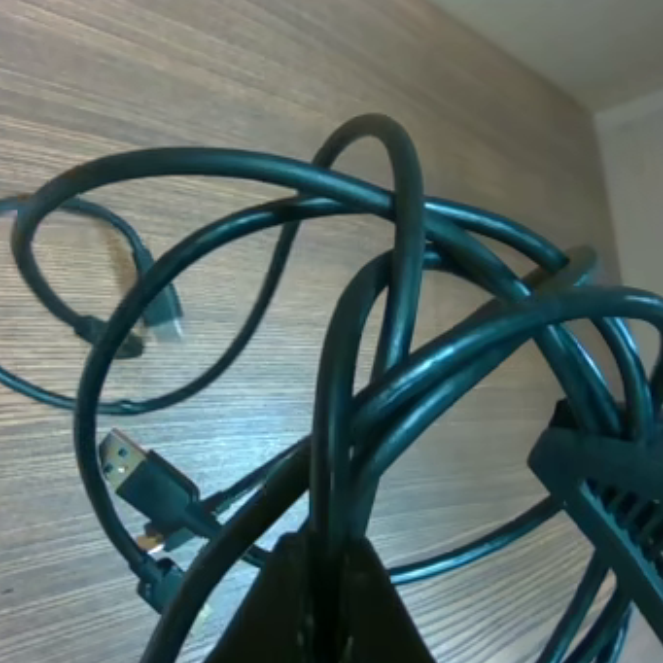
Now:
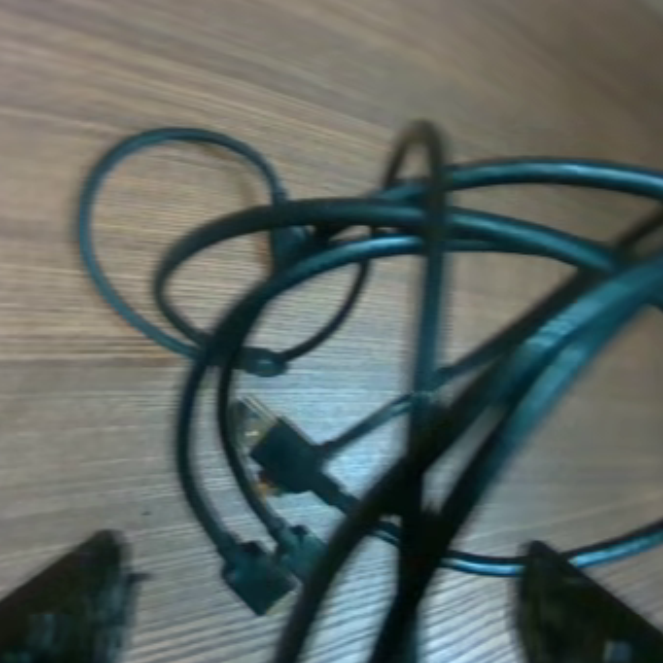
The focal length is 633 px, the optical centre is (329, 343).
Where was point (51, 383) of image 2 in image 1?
out of view
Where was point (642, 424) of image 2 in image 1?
[523, 441]
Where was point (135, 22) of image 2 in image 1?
out of view
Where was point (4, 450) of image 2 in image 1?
out of view
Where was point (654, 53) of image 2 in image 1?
[510, 92]
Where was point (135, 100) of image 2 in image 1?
out of view
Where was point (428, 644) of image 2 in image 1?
out of view
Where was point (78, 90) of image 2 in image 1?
out of view
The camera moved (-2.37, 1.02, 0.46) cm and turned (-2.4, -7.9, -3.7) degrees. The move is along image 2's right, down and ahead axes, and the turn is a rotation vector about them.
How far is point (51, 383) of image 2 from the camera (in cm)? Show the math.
Same point in image 1: out of view, so can't triangulate
Depth by eye ≈ 27.0 cm
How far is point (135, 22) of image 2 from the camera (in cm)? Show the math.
Same point in image 1: out of view, so can't triangulate
Depth by eye ≈ 30.9 cm
